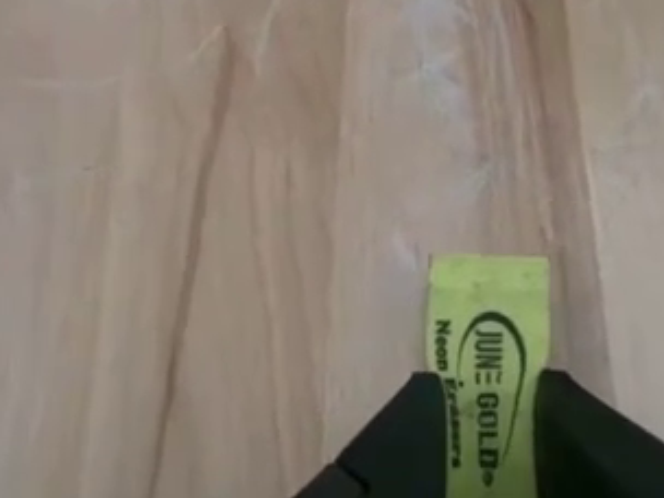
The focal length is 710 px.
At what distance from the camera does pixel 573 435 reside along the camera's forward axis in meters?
0.080

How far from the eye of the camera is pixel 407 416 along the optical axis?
8.7 centimetres

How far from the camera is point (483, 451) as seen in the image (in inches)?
3.85

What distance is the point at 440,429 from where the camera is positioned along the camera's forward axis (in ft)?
0.268

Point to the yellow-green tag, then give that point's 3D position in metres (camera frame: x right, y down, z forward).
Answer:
[490, 394], at (0.023, 0.021, 0.101)
